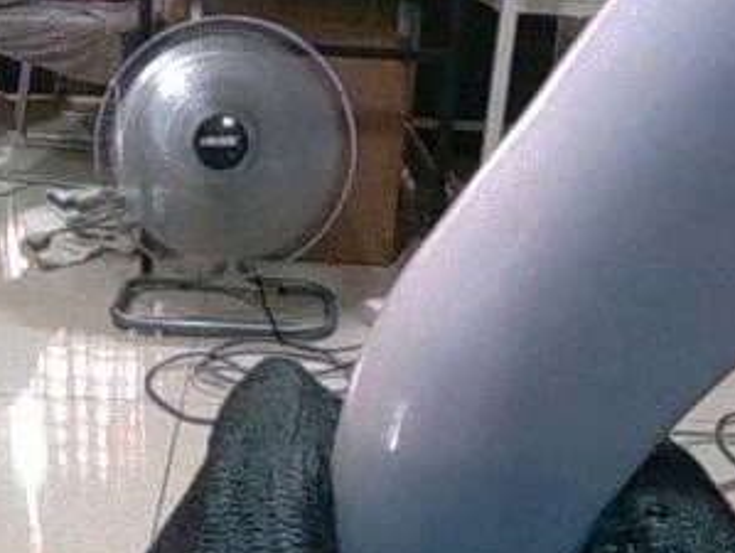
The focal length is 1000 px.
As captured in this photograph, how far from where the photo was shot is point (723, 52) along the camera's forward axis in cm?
6.4

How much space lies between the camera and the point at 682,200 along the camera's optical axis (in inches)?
2.57

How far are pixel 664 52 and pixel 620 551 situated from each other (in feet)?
0.11

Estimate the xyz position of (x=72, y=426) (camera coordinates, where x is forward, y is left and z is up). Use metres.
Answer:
(1.313, 0.396, -0.203)

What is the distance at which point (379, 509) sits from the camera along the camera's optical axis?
0.07m

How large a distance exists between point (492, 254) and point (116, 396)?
1.38 metres

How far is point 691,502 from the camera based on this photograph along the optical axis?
0.07 m

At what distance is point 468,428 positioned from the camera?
0.226ft

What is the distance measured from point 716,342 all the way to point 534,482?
0.02 meters

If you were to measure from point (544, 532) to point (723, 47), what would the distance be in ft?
0.11

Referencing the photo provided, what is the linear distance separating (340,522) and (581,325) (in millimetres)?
24

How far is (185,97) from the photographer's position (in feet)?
5.16

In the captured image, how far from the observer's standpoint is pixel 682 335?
67 mm

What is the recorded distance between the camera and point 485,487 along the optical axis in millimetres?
68

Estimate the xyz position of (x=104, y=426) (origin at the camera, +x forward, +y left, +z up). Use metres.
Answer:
(1.320, 0.354, -0.203)

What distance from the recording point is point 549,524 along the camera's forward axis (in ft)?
0.22

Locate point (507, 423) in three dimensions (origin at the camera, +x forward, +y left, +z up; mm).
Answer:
(68, -10, -10)
